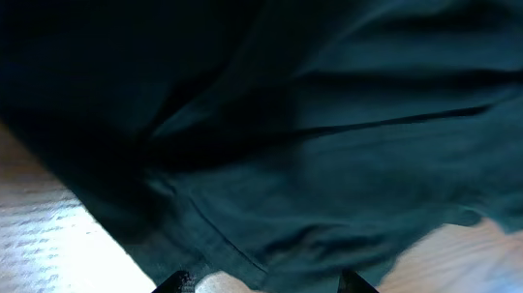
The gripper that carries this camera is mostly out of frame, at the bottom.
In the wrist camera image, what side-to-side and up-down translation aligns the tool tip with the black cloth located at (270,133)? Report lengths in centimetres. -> Right 0.5 cm, then up 3.7 cm
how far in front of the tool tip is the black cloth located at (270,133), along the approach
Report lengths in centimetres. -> 3.2 cm
